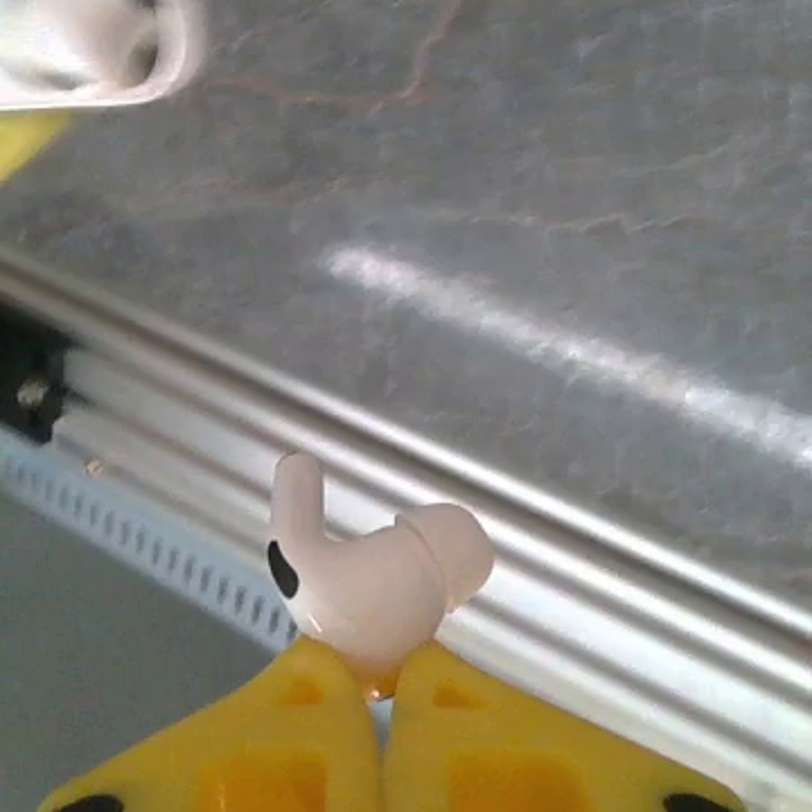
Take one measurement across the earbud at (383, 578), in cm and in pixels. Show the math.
True size ≈ 2.2 cm
Opposite edges: (271, 541), (459, 604)
Size in the image = √((459 - 271)² + (604 - 541)²) = 198 px
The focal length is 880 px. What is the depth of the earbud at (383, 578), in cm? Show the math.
Depth = focal length · true size / size in the image = 880 · 2.2 / 198 = 9.8 cm
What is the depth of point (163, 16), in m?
0.128
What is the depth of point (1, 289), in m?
0.463
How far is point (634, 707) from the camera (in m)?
0.363
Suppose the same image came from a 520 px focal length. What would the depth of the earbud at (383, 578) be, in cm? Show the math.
Depth = focal length · true size / size in the image = 520 · 2.2 / 198 = 5.8 cm
